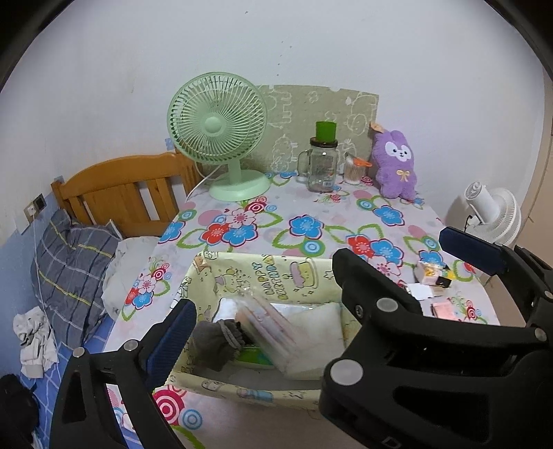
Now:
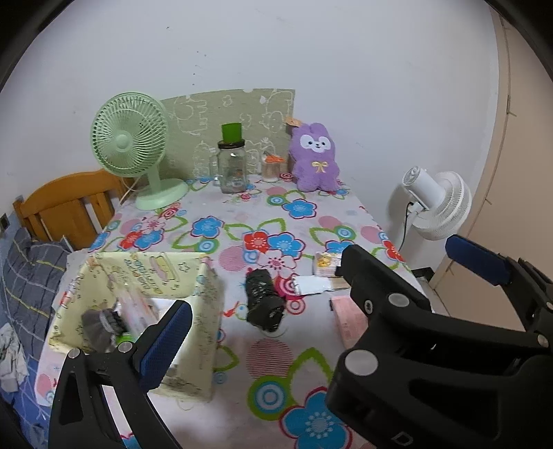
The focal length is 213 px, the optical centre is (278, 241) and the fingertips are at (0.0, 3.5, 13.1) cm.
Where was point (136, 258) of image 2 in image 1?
[271, 263]
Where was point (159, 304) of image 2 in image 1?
[279, 310]
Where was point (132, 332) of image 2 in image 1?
[267, 346]
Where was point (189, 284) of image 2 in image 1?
[327, 291]
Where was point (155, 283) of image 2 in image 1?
[284, 289]
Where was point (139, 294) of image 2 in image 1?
[265, 301]
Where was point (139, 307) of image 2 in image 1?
[275, 318]
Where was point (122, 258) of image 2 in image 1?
[248, 261]
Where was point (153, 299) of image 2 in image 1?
[271, 305]
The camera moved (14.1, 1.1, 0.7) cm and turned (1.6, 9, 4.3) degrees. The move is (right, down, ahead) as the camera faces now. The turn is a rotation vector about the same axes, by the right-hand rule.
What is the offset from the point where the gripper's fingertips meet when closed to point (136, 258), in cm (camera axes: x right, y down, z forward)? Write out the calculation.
Match in image 1: (271, 263)
Lens distortion: too large to triangulate
Estimated depth ≈ 23.2 cm
Right of the camera ≈ -18.5 cm
Down from the camera ≈ 2.3 cm
Offset = (right, down, depth) − fingertips = (-18.5, 2.3, 23.2) − (0.0, 3.5, 13.1) = (-18.5, -1.2, 10.1) cm
Would the fingertips close on that exact spot? no
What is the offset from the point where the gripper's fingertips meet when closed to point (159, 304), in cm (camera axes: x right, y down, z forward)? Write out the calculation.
Match in image 1: (279, 310)
Lens distortion: too large to triangulate
Estimated depth ≈ 27.0 cm
Right of the camera ≈ -17.8 cm
Down from the camera ≈ 9.3 cm
Offset = (right, down, depth) − fingertips = (-17.8, 9.3, 27.0) − (0.0, 3.5, 13.1) = (-17.8, 5.8, 13.9) cm
Would the fingertips close on that exact spot? no
